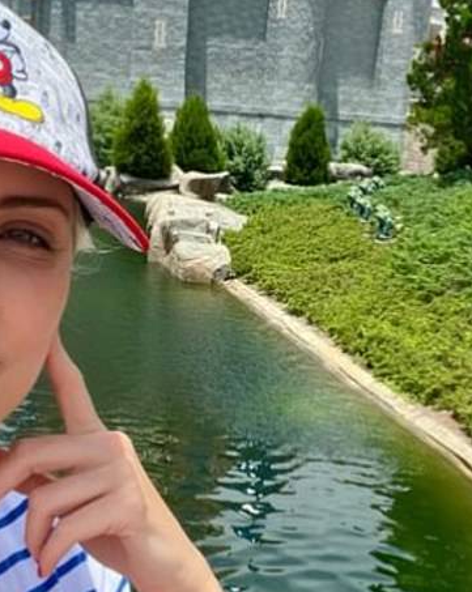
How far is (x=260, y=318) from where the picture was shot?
52.8 feet

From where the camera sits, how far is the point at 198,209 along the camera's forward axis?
22.0 m

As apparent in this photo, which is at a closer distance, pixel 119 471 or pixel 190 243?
pixel 119 471

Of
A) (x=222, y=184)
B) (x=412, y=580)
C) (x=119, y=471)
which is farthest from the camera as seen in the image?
(x=222, y=184)

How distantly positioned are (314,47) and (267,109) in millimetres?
2740

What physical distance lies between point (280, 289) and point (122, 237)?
1572cm

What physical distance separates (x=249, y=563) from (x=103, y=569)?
243 inches

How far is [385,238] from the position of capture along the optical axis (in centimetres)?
1926

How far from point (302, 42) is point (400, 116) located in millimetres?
4790

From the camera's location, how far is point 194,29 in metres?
32.3

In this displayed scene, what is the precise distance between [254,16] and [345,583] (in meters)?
28.1

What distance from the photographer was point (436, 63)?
24.8 metres

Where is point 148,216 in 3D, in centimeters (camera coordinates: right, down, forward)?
(-225, -205, 2352)

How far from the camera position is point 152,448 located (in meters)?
9.82

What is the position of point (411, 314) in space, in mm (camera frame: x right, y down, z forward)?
(2788, 291, 14436)

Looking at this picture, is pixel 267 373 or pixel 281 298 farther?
pixel 281 298

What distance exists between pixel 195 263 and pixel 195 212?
319 cm

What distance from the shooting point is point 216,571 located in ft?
23.5

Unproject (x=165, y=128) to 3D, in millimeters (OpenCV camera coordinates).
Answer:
(-2332, -5539, 30188)

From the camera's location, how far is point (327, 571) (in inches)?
295

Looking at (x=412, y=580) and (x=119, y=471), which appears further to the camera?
(x=412, y=580)

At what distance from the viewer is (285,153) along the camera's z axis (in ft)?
105

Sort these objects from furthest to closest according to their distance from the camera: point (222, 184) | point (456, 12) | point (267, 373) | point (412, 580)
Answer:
point (222, 184), point (456, 12), point (267, 373), point (412, 580)
